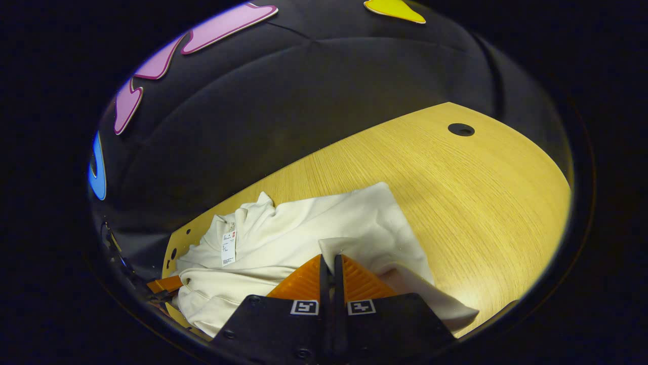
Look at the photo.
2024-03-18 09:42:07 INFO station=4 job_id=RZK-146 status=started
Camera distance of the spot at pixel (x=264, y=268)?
About 0.16 m from the camera.
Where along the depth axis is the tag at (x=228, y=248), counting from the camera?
The tag at (x=228, y=248) sits about 0.22 m away.
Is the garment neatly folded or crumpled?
It is lying loosely crumpled.
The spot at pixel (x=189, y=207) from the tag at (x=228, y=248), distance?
Around 0.22 m, point to point.
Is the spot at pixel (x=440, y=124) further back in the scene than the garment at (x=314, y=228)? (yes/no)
yes
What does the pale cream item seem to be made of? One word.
Fabric
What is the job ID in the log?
The job ID is RZK-146.
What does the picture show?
A gripper with orange-and-black fingers is over a cream-white garment lying on a light wood-look table, with a dark backdrop behind it.
